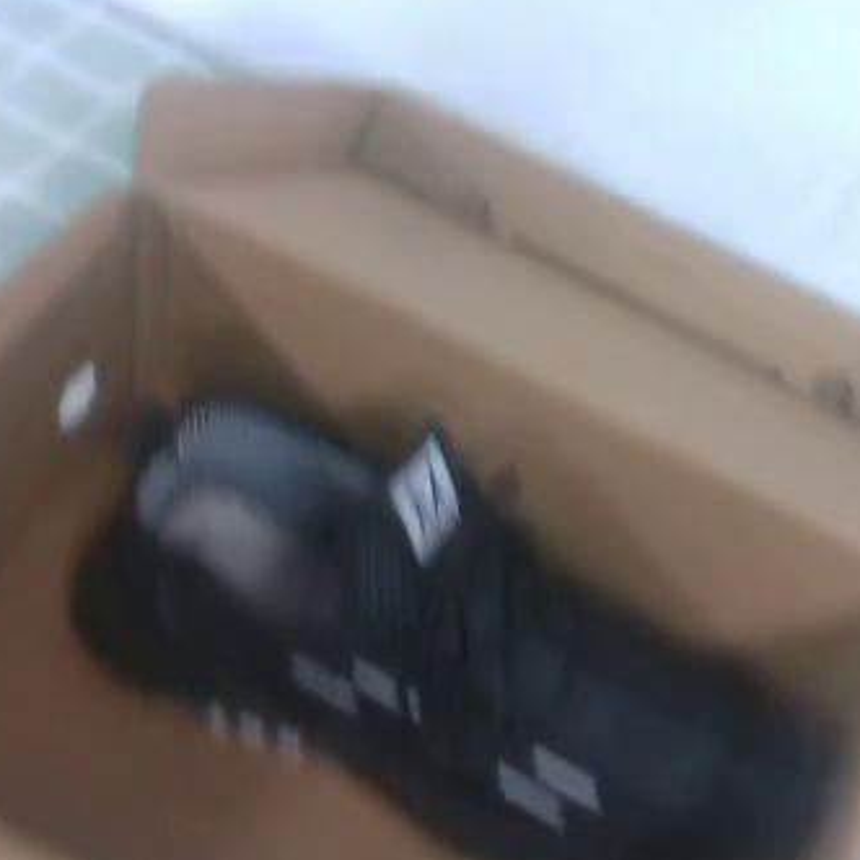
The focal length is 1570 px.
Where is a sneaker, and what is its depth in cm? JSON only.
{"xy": [350, 612], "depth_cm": 51.9}
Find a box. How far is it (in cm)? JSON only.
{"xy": [780, 477], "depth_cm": 55.2}
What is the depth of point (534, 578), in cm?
55.1
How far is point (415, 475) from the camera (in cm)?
53.0
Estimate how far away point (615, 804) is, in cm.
52.1
